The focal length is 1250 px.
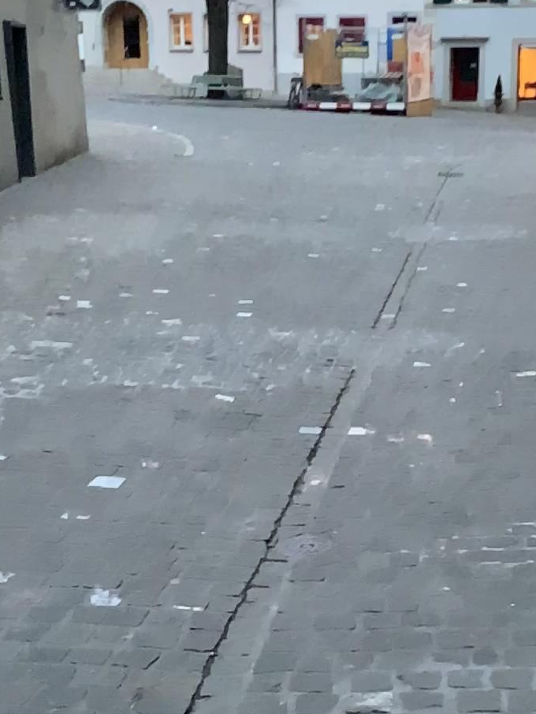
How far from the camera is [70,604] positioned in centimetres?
324

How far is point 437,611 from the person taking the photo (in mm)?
3118

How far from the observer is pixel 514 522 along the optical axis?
3.64 metres

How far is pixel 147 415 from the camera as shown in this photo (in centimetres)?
486

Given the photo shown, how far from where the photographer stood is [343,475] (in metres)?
4.14

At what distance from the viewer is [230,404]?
16.4 feet

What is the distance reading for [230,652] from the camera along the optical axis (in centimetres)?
300

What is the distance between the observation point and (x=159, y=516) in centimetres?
383
